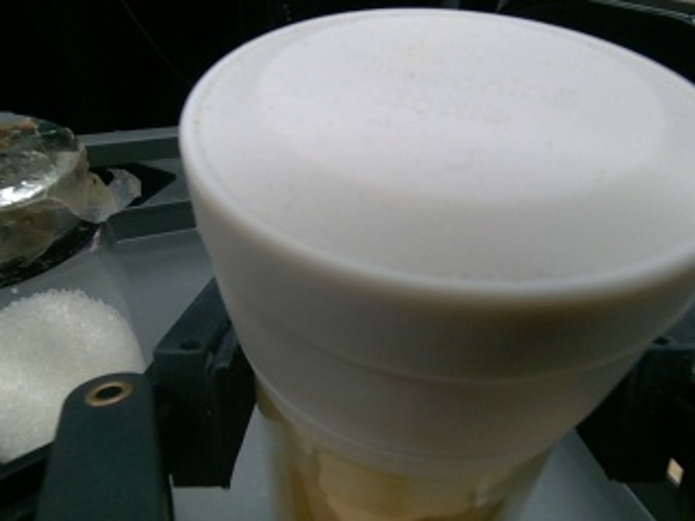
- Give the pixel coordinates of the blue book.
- I'd need a view that shows the blue book, and this one doesn't.
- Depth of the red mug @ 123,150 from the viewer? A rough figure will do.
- I can't tell, because I don't see any red mug.
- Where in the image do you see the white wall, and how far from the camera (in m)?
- I can't tell, because I don't see any white wall.
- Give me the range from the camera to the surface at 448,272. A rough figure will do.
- Roughly 0.04 m.
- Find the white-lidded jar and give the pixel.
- 463,218
